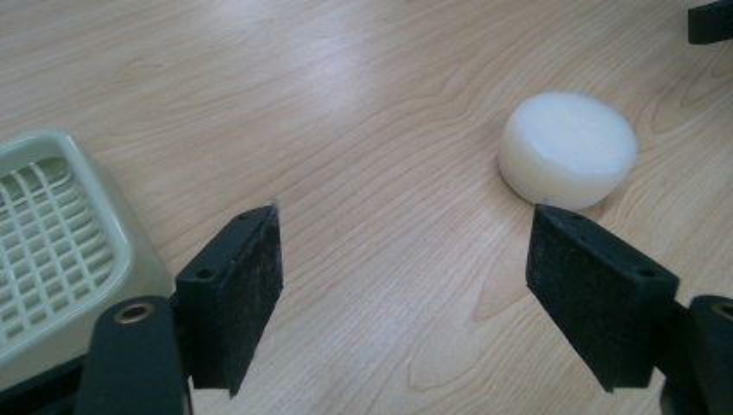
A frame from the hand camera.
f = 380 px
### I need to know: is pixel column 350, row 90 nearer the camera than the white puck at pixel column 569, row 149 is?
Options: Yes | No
No

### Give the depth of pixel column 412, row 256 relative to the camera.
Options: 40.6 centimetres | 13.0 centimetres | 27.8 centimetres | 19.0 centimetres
19.0 centimetres

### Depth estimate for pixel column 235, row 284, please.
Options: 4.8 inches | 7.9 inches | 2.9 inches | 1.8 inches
2.9 inches

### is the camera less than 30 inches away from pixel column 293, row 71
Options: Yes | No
Yes

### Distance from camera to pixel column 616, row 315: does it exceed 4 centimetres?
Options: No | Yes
Yes

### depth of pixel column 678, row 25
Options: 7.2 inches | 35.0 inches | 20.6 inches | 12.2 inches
12.2 inches

